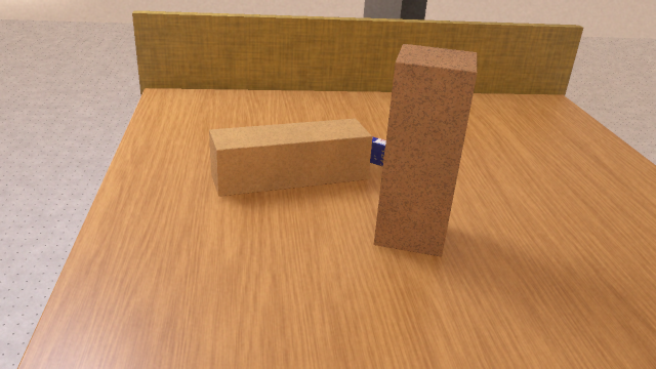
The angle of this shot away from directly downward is 61°.
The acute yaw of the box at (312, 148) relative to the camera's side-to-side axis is 19°.
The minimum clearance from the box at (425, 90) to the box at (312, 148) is 9 centimeters.
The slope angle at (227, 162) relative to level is 90°.
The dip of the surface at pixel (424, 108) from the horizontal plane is 90°.
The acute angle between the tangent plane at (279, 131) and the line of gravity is 90°.
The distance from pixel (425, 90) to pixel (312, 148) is 23 centimeters.
